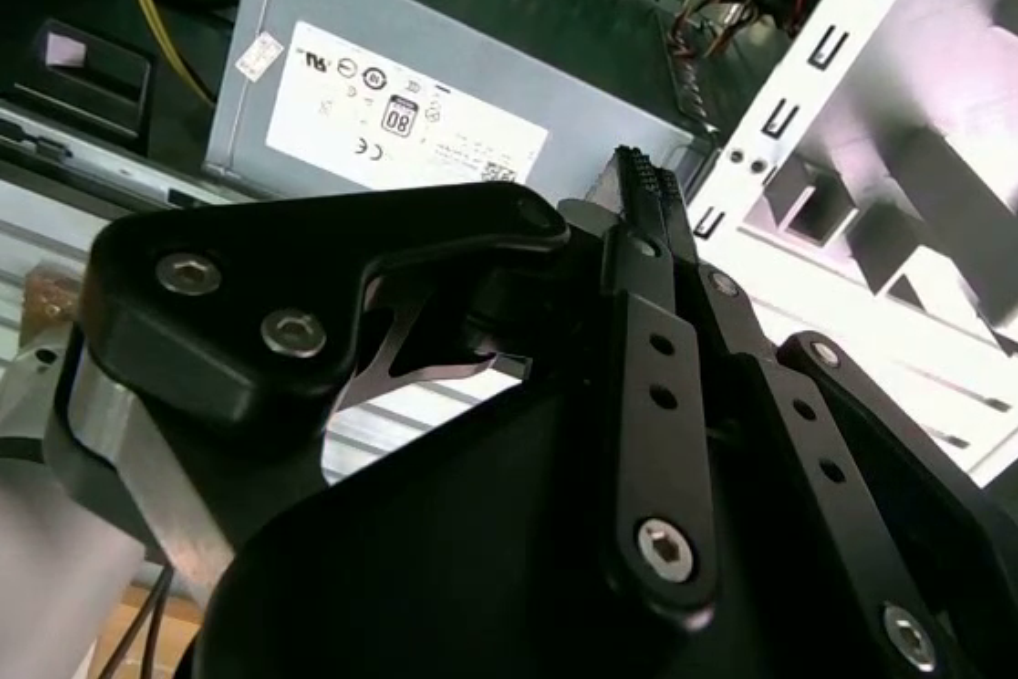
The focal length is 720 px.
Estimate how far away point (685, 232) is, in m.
0.141
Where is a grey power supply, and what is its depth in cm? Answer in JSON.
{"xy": [415, 48], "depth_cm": 20.5}
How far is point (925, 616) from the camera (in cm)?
6.7
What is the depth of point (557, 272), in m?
0.114
